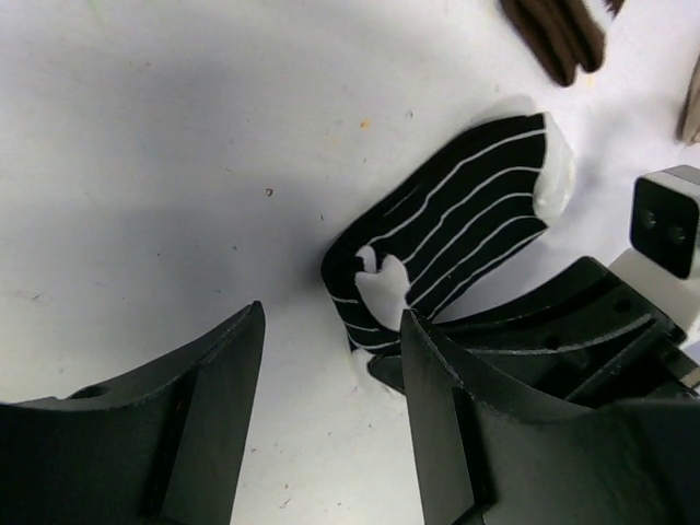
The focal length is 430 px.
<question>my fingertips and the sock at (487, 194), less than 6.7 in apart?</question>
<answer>yes</answer>
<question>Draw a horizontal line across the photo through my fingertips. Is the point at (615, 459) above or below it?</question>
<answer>below</answer>
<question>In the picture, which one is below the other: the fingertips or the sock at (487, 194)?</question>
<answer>the fingertips</answer>
